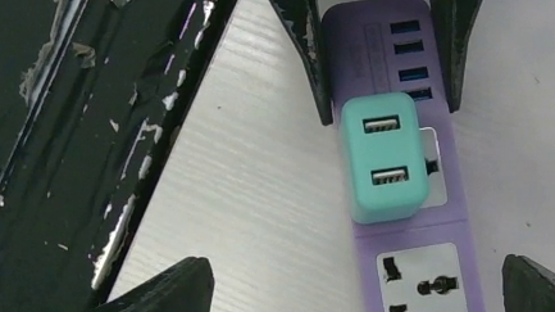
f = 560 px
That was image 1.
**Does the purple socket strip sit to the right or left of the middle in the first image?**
Right.

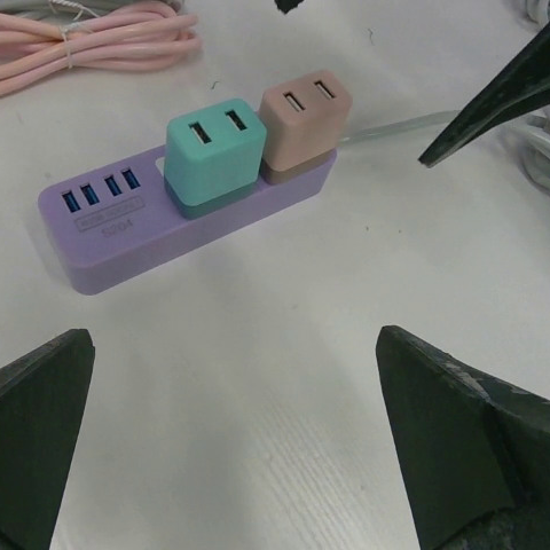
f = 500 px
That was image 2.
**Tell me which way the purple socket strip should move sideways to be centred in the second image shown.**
Right.

